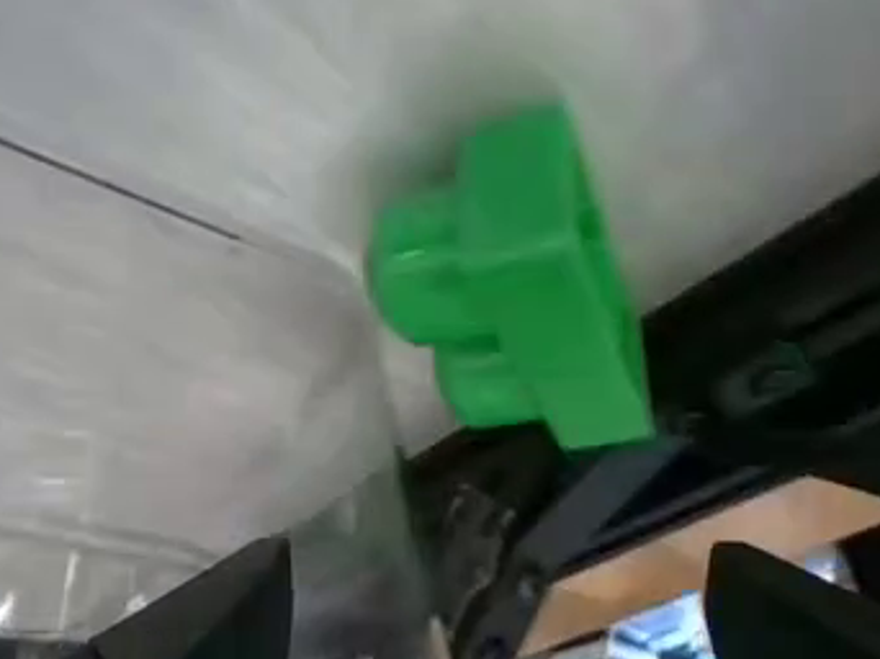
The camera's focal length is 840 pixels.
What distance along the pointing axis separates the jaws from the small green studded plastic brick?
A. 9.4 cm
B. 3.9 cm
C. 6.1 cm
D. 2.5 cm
B
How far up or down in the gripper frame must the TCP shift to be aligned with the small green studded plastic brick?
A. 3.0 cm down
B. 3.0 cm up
B
